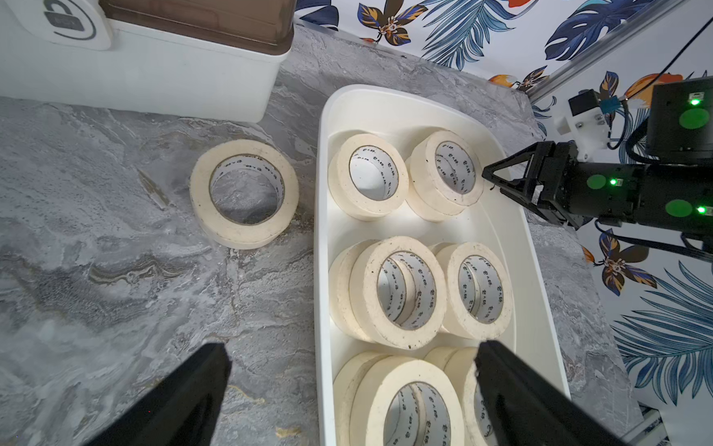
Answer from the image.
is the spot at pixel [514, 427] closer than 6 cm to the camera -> No.
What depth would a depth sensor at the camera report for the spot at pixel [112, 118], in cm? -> 29.0
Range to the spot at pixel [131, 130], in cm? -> 29.5
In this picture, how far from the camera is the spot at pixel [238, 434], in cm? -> 27.5
